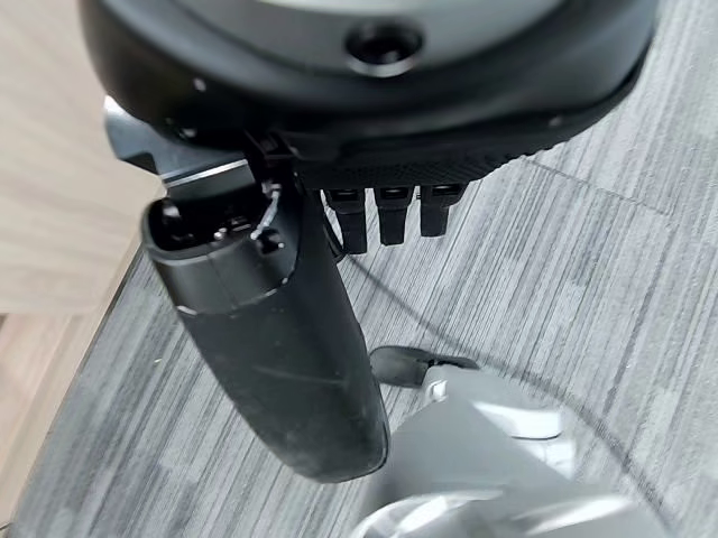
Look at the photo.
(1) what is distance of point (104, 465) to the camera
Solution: 57.9 cm.
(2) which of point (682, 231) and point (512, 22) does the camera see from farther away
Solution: Point (682, 231).
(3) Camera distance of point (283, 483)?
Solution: 56.0 cm.
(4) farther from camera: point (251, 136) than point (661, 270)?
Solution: No.
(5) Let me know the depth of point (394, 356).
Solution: 56.5 cm.
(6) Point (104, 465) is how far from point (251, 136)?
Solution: 75.3 cm.
